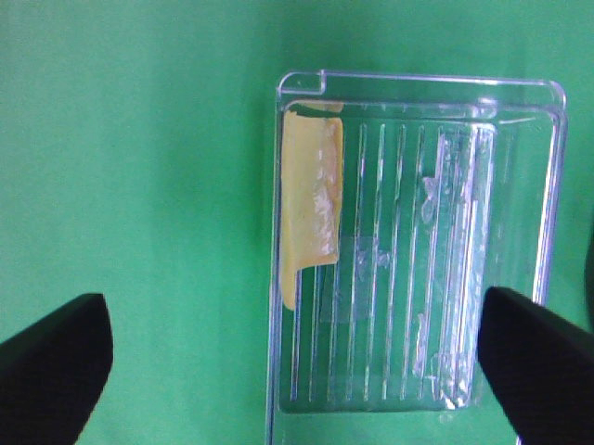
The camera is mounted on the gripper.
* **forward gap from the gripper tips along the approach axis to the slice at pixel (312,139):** 133 mm
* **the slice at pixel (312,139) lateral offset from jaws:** right by 11 mm
